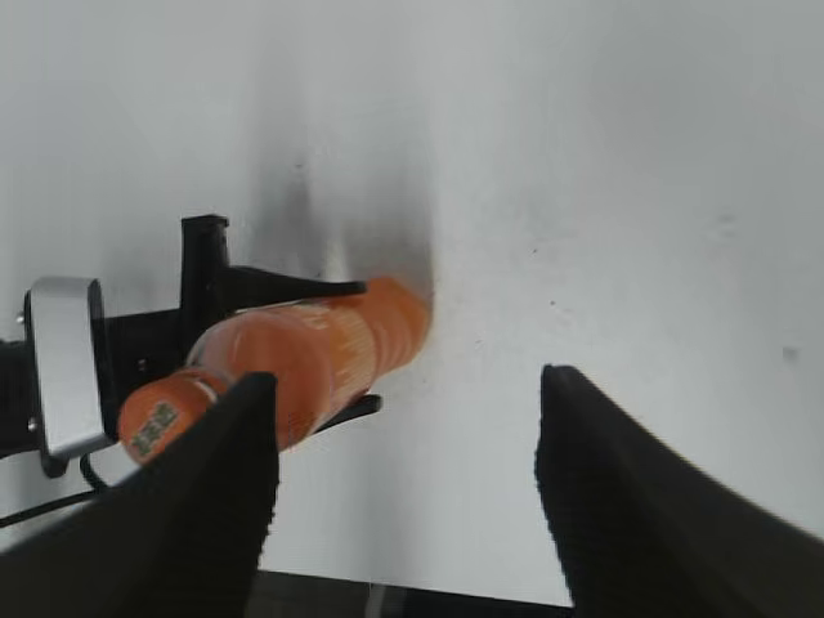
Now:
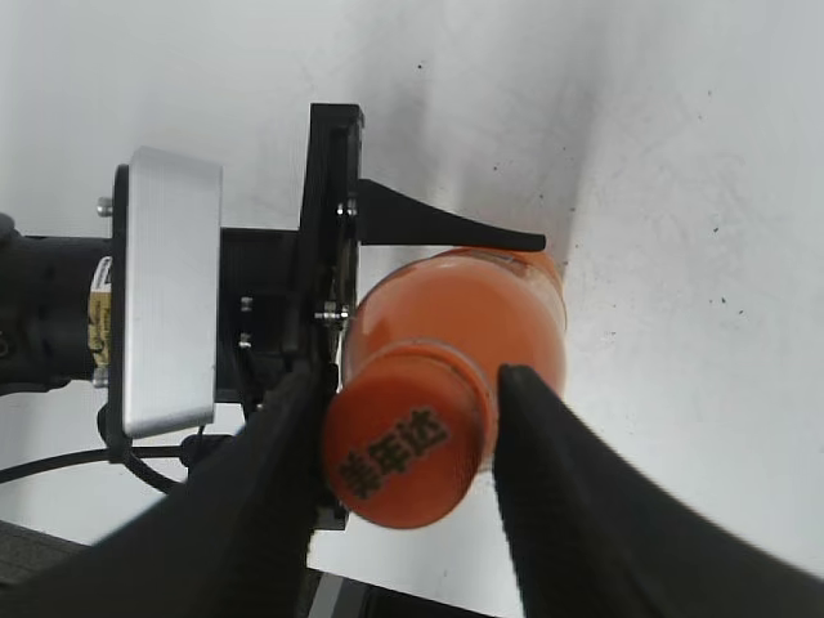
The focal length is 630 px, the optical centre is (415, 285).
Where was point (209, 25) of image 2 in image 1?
[146, 163]
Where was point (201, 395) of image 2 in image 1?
[93, 427]
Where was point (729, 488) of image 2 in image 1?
hidden
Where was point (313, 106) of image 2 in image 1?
[183, 220]
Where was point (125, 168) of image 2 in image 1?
[29, 292]
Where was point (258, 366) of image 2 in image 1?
hidden
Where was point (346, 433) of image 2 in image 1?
[126, 422]
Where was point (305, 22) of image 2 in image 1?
[214, 149]
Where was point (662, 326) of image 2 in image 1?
[512, 332]
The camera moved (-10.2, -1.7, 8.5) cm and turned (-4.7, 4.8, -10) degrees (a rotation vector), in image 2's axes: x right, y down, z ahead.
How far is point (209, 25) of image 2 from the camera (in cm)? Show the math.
In image 1: (146, 163)
Lens distortion: small
With the camera's turn undone = (146, 163) rotated by (4.7, -4.8, 10) degrees = (106, 50)
Parallax in x = 106 - 209 = -103 px
Pixels from centre = 106 - 415 = -309 px
Depth = (focal length × move right - pixels from centre × move ahead) / parallax = (630 × (-10.2) - (-309) × 8.5) / (-103) = (-6426 - (-2626.5)) / (-103) = -3799.5 / (-103) = 36.9 cm
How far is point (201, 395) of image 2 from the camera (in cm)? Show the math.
In image 1: (93, 427)
Lens distortion: small
With the camera's turn undone = (93, 427) rotated by (4.7, -4.8, 10) degrees = (11, 315)
Parallax in x = 11 - 201 = -190 px
Pixels from centre = 11 - 415 = -404 px
Depth = (focal length × move right - pixels from centre × move ahead) / parallax = (630 × (-10.2) - (-404) × 8.5) / (-190) = (-6426 - (-3434)) / (-190) = -2992 / (-190) = 15.7 cm
